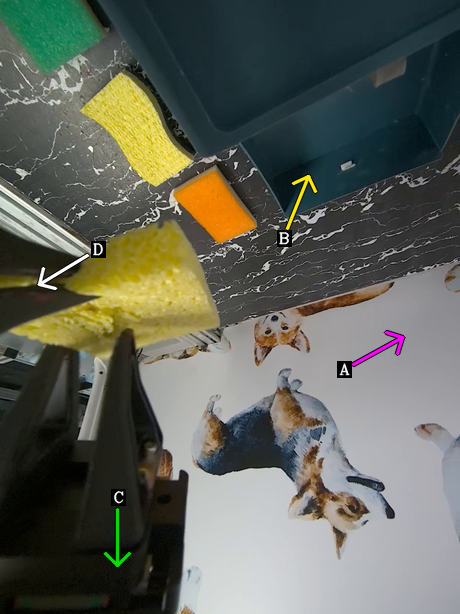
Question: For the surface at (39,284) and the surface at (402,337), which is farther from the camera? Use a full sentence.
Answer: Out of the surface at (39,284) and the surface at (402,337), the one further from the camera is the surface at (402,337).

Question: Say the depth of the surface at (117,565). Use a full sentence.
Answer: Along the camera's viewing axis, the surface at (117,565) is 9.7 centimeters out.

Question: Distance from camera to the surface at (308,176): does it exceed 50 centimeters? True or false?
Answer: false

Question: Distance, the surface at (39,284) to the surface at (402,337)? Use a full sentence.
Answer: The straight-line distance between the surface at (39,284) and the surface at (402,337) is 66.7 centimeters.

